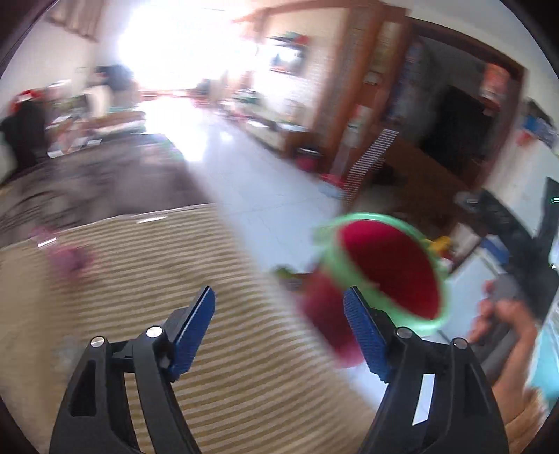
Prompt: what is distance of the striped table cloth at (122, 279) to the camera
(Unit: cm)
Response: 22.0

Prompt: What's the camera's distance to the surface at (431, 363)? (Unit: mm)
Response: 53

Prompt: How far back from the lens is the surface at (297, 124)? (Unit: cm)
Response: 260.5

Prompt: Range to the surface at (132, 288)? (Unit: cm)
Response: 21.7

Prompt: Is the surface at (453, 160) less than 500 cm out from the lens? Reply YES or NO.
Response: YES.

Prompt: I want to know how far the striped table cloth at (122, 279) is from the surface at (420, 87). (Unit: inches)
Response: 122.6

